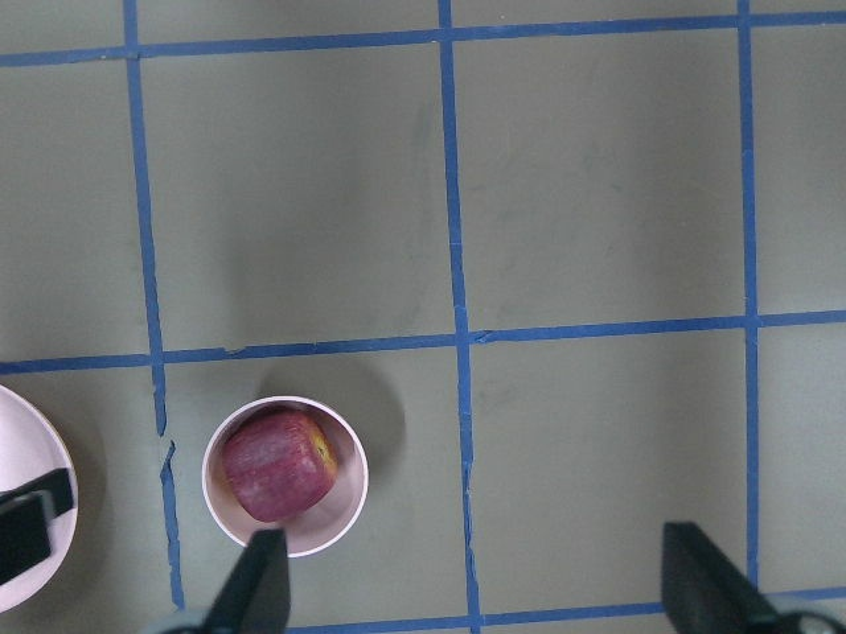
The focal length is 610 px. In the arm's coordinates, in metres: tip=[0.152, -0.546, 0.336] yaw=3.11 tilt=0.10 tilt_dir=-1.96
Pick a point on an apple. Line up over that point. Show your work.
Apple: at (280, 462)
Where the gripper would land: (431, 385)
Offset right in the image ≈ -0.109 m
Offset up in the image ≈ -0.044 m
Image right, in the arm's axes = (cos(yaw), sin(yaw)) = (cos(3.11), sin(3.11)) = (-1.000, 0.032)
Image up, in the arm's axes = (-sin(yaw), cos(yaw)) = (-0.032, -1.000)
Move = offset right · image right + offset up · image up = -0.109 · (-1.000, 0.032) + (-0.044) · (-0.032, -1.000) = (0.110, 0.041) m
New position = tip + move = (0.152, -0.546) + (0.110, 0.041) = (0.262, -0.505) m
Length of the move = √(0.110² + 0.041²) = 0.117 m
Lined up before moving (within 0.02 m)? 0.117 ≥ 0.02, so no
